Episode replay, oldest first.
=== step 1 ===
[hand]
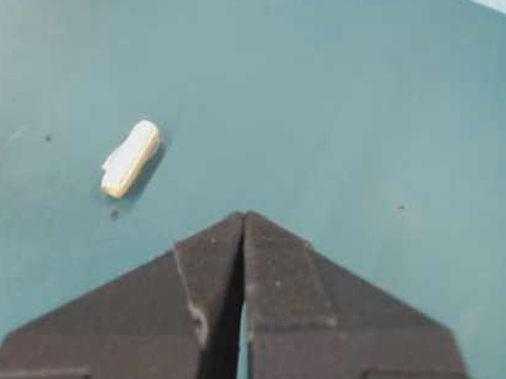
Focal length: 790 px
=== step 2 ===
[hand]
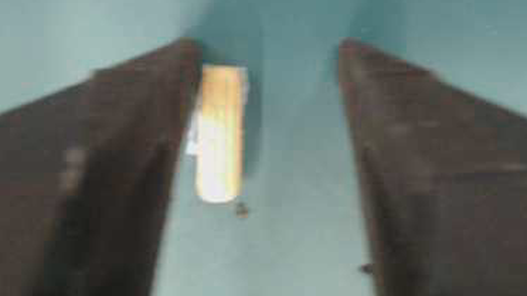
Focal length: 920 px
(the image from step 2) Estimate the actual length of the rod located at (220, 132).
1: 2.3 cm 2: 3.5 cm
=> 1
